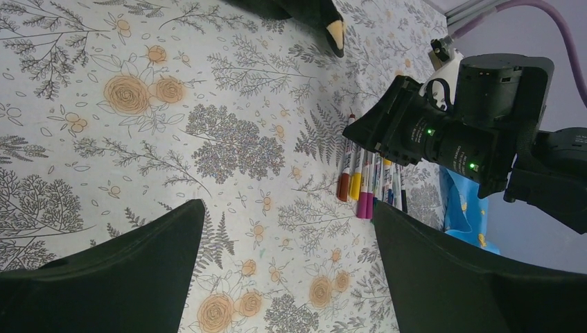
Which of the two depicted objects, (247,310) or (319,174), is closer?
(247,310)

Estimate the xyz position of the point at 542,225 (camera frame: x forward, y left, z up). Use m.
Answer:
(0.638, -0.544, -0.129)

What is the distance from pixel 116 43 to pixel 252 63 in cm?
15.3

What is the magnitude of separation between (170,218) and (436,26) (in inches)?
32.51

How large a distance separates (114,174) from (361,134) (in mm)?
303

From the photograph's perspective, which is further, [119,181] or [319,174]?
[319,174]

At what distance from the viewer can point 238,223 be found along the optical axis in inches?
13.31

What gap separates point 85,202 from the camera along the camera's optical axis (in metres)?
0.26

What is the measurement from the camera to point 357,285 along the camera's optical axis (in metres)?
0.44

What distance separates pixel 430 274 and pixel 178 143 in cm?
28.0

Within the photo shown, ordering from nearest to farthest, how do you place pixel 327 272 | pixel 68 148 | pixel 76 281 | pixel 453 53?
pixel 76 281 → pixel 68 148 → pixel 453 53 → pixel 327 272

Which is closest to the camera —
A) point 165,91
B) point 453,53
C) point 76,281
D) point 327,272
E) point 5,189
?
point 76,281

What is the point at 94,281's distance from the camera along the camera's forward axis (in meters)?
0.07

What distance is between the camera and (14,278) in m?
0.05

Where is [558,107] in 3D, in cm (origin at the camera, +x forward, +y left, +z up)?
(62.8, -56.6, 12.5)

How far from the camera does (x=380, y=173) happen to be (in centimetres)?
49.2

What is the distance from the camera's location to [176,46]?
1.063ft

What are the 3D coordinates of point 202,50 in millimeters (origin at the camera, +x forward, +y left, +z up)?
(342, 105, 133)

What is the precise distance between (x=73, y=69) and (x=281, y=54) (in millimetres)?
243

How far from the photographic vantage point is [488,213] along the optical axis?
719 mm

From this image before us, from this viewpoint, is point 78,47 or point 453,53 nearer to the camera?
point 78,47

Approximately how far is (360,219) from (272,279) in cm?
17.6

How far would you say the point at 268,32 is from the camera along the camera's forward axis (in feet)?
1.33
